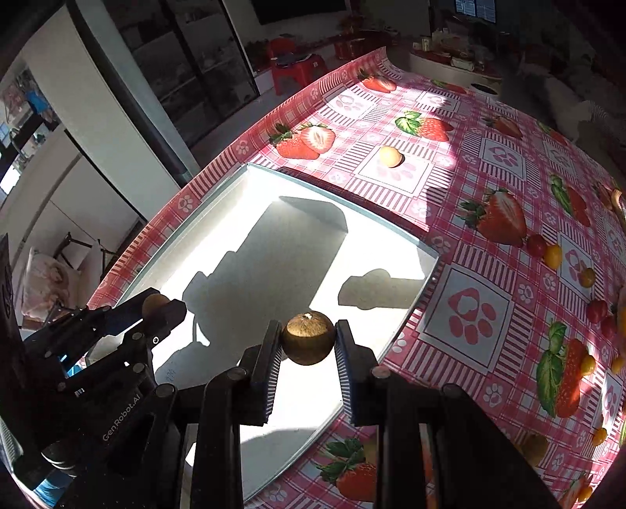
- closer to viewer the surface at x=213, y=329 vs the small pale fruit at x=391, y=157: The surface at x=213, y=329
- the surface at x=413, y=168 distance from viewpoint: 23.5 cm
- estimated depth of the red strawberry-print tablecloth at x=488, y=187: 20.2 cm
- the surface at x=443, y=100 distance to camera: 30.6 cm
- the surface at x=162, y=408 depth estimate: 5.5 cm
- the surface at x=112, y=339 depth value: 18.8 cm
